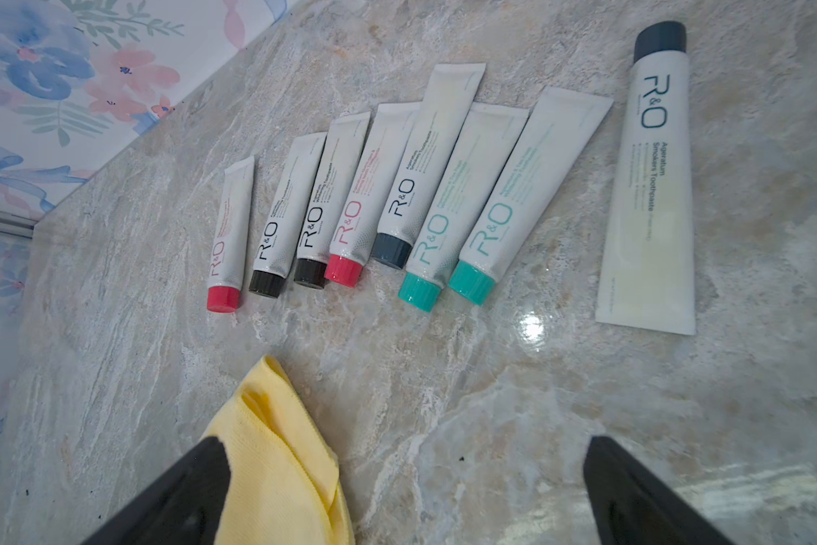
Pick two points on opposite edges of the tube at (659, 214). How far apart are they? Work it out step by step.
True size ≈ 17.3 cm
Edge pixels: (644, 328), (684, 28)
Size in pixels = √((684 − 644)² + (328 − 28)²) = 303 px
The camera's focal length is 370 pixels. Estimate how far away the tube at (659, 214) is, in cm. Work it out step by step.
Depth = focal length × true size / size in pixels = 370 × 17.3 / 303 = 21.1 cm
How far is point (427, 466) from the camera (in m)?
0.256
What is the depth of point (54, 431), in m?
0.483
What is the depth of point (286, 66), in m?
0.437
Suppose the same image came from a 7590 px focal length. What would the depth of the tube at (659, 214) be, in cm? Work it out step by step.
Depth = focal length × true size / size in pixels = 7590 × 17.3 / 303 = 433.4 cm
